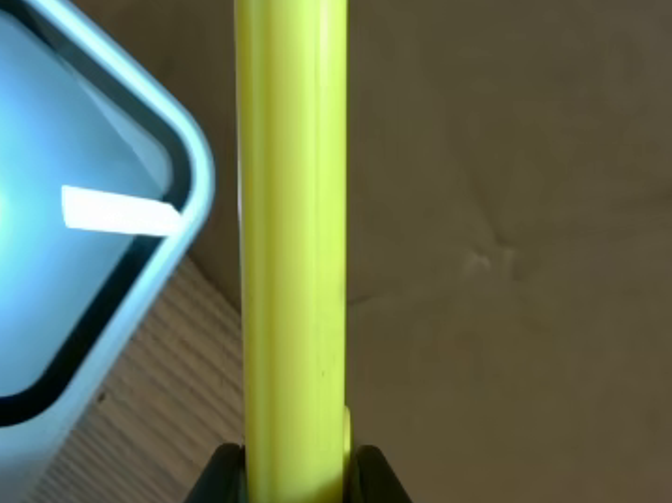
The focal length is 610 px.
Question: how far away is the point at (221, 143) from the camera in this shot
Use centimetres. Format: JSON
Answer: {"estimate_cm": 22.9}

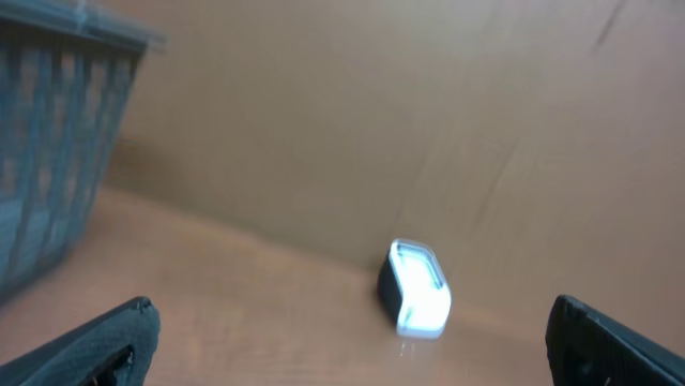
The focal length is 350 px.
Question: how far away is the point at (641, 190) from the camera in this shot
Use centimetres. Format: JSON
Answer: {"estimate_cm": 64.3}

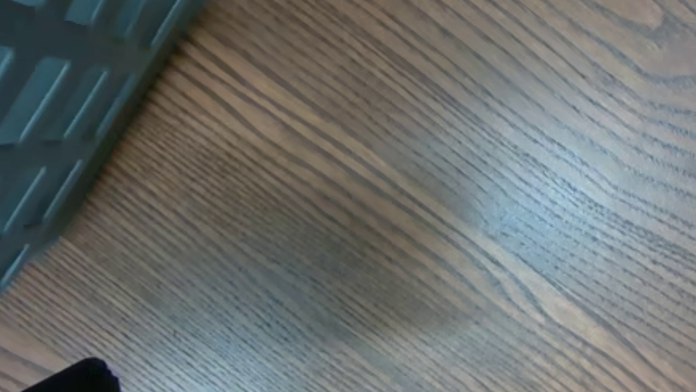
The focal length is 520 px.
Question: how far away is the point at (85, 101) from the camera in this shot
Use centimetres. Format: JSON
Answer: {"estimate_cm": 16.5}

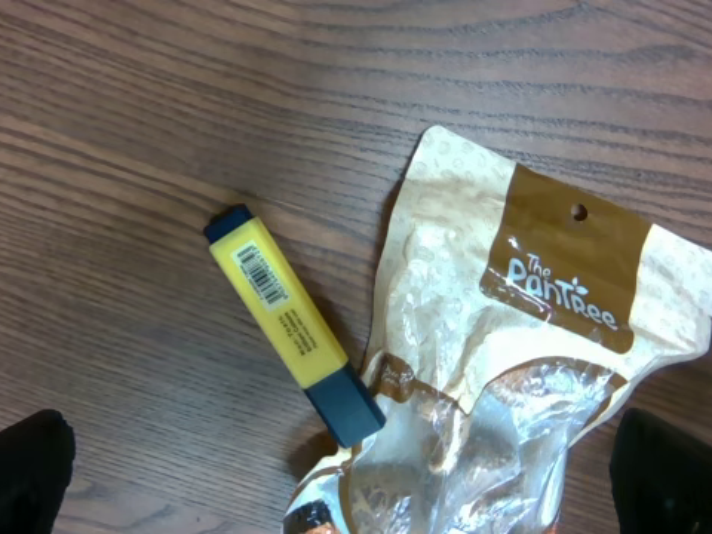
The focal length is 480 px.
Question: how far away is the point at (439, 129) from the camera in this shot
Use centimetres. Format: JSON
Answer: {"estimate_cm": 21.2}

